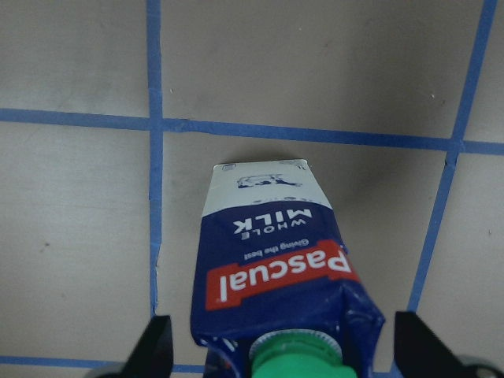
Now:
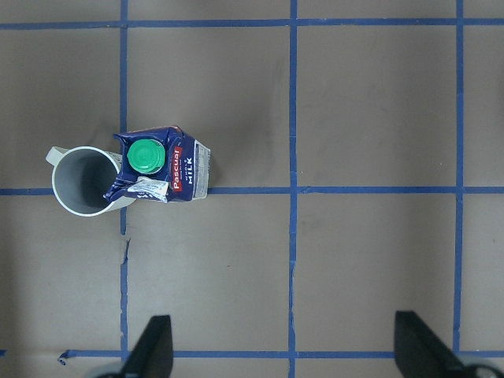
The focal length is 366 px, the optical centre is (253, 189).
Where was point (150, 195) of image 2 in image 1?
out of view
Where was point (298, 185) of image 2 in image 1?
[165, 116]
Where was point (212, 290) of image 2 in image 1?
[24, 278]
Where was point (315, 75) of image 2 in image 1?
out of view
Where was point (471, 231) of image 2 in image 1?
[457, 216]
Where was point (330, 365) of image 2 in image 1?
out of view
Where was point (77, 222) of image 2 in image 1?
out of view
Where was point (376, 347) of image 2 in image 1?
hidden
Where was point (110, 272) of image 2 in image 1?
out of view
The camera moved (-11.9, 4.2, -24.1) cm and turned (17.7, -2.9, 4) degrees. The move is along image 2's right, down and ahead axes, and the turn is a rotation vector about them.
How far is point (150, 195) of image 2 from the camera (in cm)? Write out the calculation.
Match in image 1: out of view, so can't triangulate
Depth: about 33.0 cm
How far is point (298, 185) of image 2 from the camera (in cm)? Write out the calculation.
Match in image 1: (165, 116)
Lens distortion: small
Without the rotation = (165, 116) rotated by (-17.7, 2.9, -4) degrees = (184, 236)
Parallax in x = 184 - 298 = -114 px
Pixels from centre = 184 - 253 = -69 px
Depth = (focal length * move right - pixels from centre * move ahead) / parallax = (366 * (-11.9) - (-69) * (-24.1)) / (-114) = (-4355.4 - 1662.9) / (-114) = -6018.3 / (-114) = 52.8 cm
